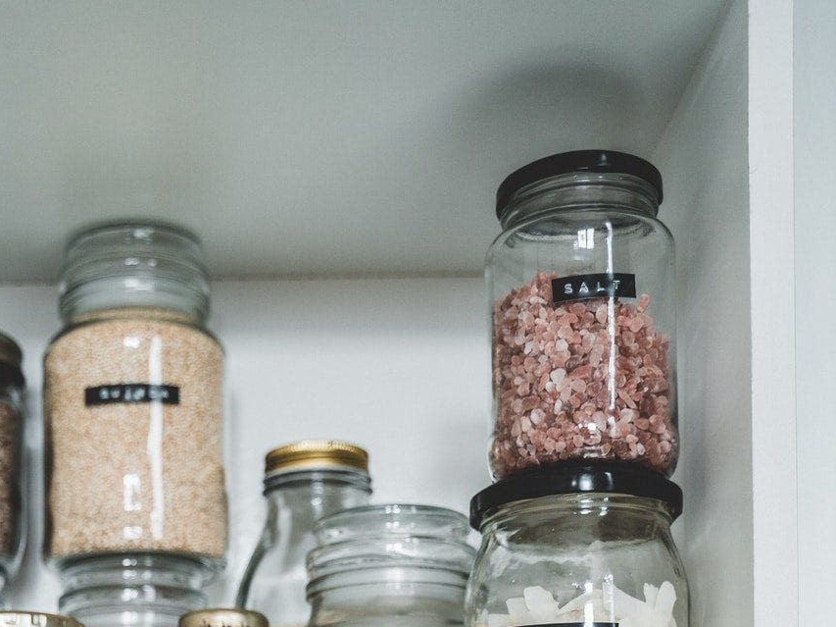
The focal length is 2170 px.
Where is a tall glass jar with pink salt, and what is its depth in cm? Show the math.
Position in the image: (583, 316)
Opposite edges: (583, 149), (583, 458)
Apparent size = 458 - 149 = 309 px
Actual size ~ 14.6 cm
Depth = focal length * actual size / apparent size = 2170 * 14.6 / 309 = 102.5 cm
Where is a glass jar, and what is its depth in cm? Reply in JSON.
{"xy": [288, 546], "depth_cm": 122.7}
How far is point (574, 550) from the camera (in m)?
1.01
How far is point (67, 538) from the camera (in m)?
1.19
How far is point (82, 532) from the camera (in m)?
1.19
